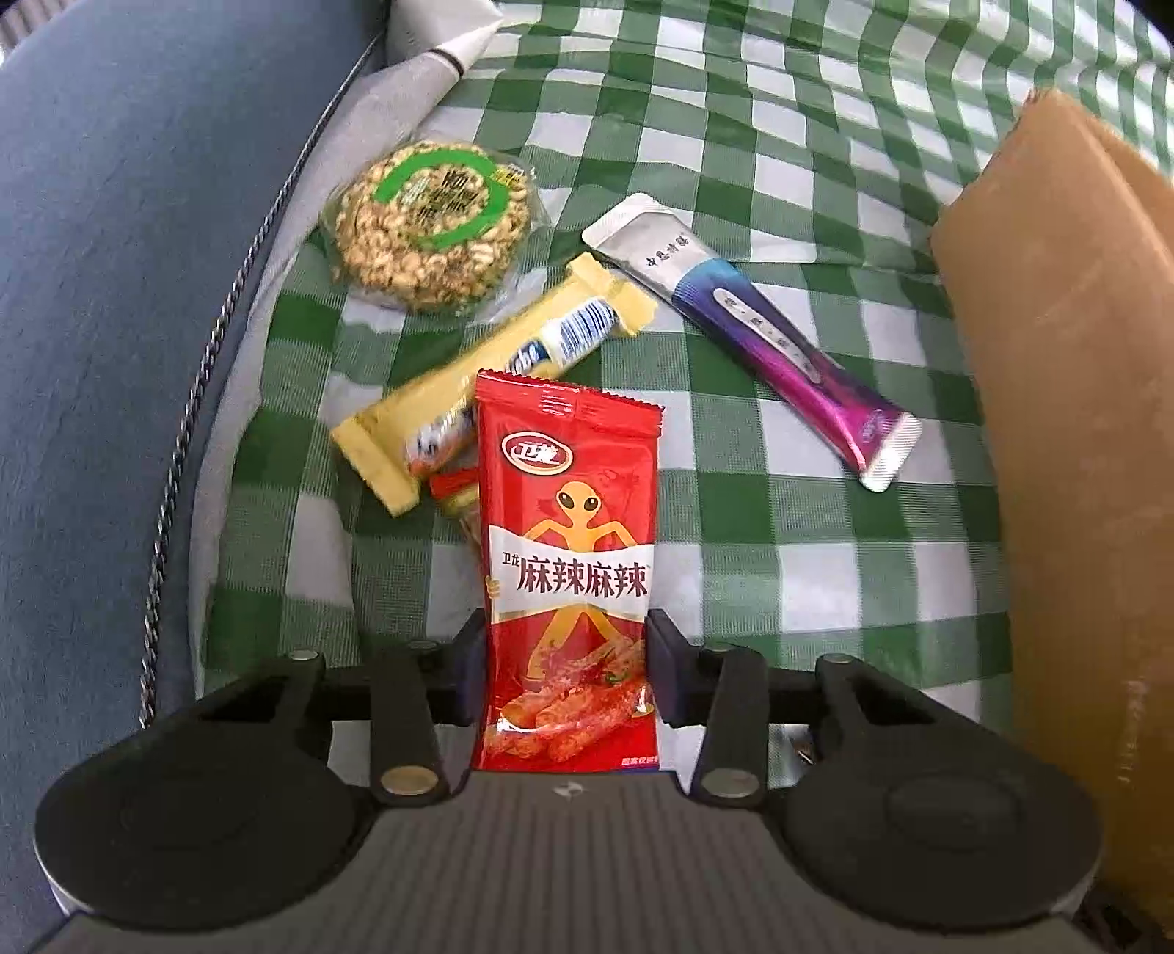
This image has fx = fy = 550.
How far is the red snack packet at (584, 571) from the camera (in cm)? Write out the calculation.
Real size: about 4.4 cm
Edge pixels: (487, 570), (651, 573)
Apparent size = sqrt((651 - 487)^2 + (573 - 570)^2) = 164 px
Depth = focal length * real size / apparent size = 550 * 4.4 / 164 = 14.8 cm
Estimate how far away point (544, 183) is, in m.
0.229
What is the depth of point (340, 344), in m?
0.194
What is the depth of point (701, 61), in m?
0.269
